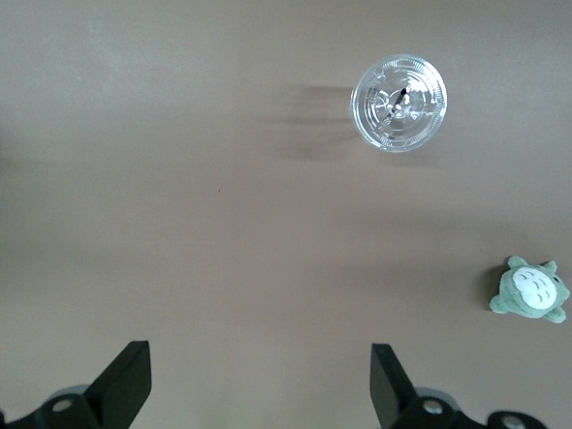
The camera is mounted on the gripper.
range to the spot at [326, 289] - 586 mm
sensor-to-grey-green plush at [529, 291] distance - 528 mm
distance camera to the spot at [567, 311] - 600 mm
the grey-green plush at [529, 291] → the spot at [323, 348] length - 318 mm
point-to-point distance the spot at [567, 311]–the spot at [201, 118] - 651 mm
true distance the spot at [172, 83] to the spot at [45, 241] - 307 mm
